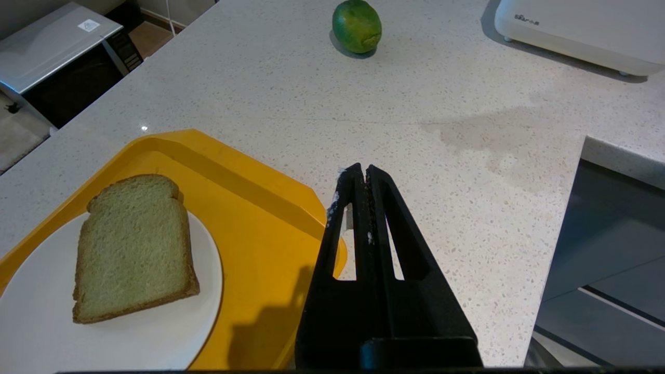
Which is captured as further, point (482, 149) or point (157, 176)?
point (482, 149)

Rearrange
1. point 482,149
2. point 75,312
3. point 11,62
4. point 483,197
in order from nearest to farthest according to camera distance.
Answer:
1. point 75,312
2. point 483,197
3. point 482,149
4. point 11,62

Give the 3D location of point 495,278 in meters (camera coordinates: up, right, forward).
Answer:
(-0.090, 0.167, 0.337)

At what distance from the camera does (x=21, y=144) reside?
1537 millimetres

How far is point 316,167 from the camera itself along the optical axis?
0.406m

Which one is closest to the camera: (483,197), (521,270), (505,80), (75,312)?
(75,312)

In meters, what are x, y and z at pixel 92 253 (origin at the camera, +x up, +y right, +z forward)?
(-0.063, -0.235, 0.325)

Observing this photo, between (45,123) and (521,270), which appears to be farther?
(45,123)

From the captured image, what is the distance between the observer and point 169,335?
30.6cm

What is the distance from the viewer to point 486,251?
1.151 feet

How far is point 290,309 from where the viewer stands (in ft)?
1.066

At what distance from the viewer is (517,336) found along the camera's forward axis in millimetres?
309

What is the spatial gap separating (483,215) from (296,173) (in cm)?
22.0

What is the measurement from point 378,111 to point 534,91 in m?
0.225

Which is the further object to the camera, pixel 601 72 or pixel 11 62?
pixel 11 62

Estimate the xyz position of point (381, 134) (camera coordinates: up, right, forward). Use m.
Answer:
(0.071, 0.064, 0.431)

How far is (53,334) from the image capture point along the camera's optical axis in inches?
12.00

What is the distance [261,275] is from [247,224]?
0.197 ft

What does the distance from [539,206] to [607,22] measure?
0.267m

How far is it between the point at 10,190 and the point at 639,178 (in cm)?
79.5

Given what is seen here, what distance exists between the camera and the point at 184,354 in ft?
0.975

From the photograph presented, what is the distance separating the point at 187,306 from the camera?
0.318 meters

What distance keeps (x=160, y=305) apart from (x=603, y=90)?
24.44 inches
